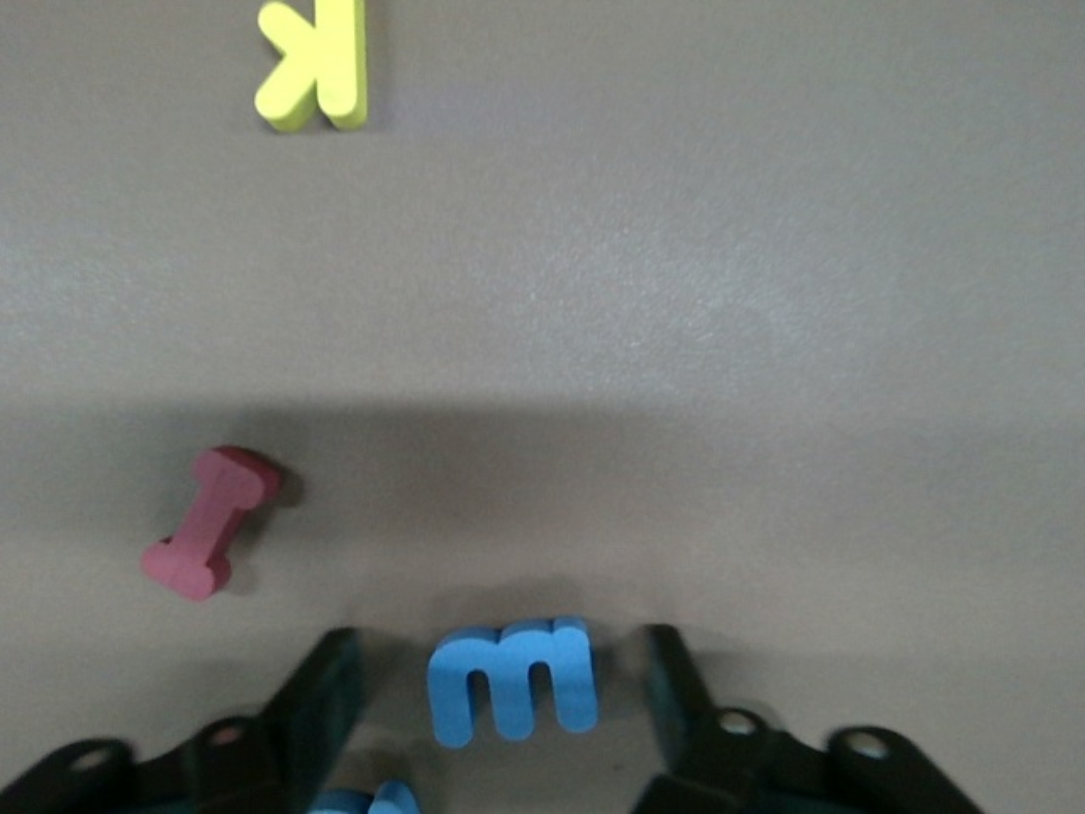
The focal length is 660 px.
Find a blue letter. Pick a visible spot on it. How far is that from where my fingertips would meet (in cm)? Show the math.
Where the fingertips would meet: at (503, 648), depth ≈ 16.4 cm
Blue letter: at (502, 653), depth ≈ 13.9 cm
Ahead = object depth - fingertip depth = 13.9 - 16.4 = -2.5 cm
Right of the fingertips ≈ 0.1 cm
Down from the fingertips ≈ -0.8 cm
Total distance = √(ahead² + right² + down²) = √((-2.5)² + 0.1² + (-0.8)²) = 2.6 cm
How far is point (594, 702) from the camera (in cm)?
14.0
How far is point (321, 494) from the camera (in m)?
0.14
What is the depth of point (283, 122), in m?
0.14
